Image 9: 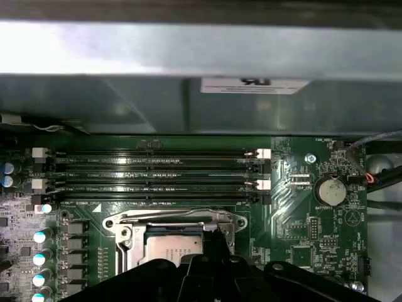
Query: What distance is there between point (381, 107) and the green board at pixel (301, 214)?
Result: Just about 10.6cm.
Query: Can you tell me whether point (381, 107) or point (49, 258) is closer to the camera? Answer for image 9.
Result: It's point (381, 107).
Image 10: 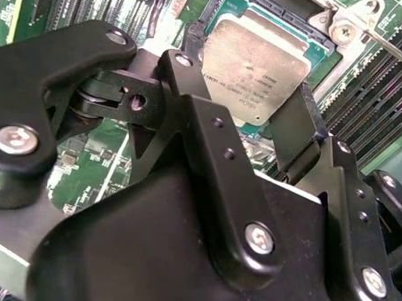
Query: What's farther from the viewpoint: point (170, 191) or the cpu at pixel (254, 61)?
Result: The cpu at pixel (254, 61) is the farther one.
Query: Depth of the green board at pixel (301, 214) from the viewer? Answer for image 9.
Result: It's about 18.2cm away.
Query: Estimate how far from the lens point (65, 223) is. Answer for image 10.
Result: Close to 6.3cm.
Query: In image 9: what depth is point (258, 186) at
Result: That's 16.5cm.
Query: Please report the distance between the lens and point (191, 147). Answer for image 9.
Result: It's roughly 17.9cm from the lens.
